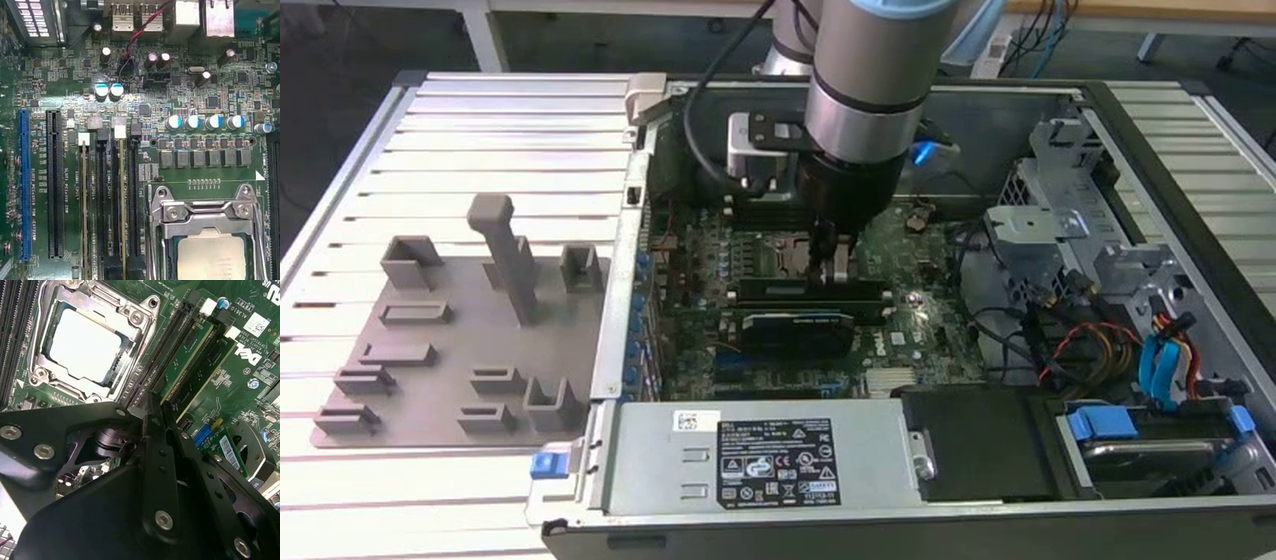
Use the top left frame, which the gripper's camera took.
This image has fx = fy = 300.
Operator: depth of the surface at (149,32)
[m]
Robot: It's 0.188m away.
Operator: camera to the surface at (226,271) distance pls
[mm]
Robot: Approximately 190mm.
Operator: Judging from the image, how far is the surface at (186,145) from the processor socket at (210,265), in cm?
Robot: approx 7.7cm
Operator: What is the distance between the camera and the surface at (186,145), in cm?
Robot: I'd estimate 19.8cm.
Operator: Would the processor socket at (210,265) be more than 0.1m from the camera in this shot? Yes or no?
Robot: yes
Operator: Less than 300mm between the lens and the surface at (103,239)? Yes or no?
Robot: yes
